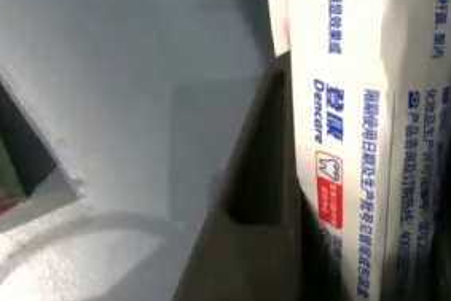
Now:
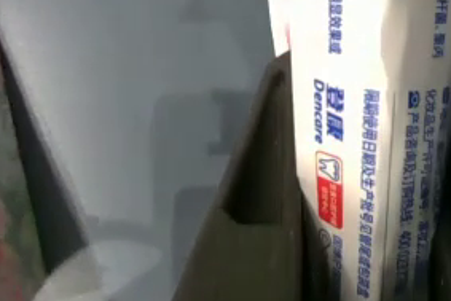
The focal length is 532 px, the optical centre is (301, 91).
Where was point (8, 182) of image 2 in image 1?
out of view
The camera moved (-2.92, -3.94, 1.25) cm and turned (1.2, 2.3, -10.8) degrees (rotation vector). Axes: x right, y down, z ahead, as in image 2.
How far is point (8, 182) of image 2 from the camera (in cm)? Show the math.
In image 1: out of view, so can't triangulate
Depth by eye ~ 16.1 cm
